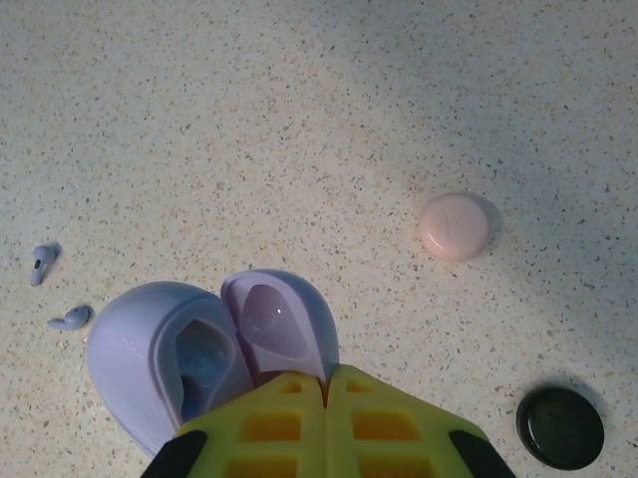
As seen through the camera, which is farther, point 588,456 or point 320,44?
point 320,44

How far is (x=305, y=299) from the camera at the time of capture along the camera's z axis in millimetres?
82

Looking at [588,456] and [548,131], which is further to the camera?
[548,131]

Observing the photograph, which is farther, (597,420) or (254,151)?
(254,151)

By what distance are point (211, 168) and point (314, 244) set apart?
108 millimetres

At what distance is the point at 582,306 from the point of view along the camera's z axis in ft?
0.88

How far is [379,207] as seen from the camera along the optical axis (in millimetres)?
300

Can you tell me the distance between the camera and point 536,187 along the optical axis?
29.1 centimetres

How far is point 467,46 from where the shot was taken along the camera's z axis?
32.3 cm

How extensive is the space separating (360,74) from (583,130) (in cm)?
18.0

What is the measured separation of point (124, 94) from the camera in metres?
0.35

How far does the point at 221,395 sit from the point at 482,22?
1.194 ft

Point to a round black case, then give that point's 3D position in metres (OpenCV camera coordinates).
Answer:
(560, 428), at (0.147, 0.114, 0.237)

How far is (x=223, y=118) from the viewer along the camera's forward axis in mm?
332

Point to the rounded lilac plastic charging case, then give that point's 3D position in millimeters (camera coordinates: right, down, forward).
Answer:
[150,359], at (-30, 20, 67)

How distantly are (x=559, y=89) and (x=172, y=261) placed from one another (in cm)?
33.5

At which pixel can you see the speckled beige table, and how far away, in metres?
[299,119], 0.324 metres

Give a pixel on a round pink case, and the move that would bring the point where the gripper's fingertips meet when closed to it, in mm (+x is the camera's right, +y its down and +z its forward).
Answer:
(455, 226), offset (92, -46, 178)

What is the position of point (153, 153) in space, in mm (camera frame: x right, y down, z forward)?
(-143, -76, 331)

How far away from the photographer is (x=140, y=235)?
315 millimetres

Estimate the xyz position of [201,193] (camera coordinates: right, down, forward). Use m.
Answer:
(-0.097, -0.040, 0.318)
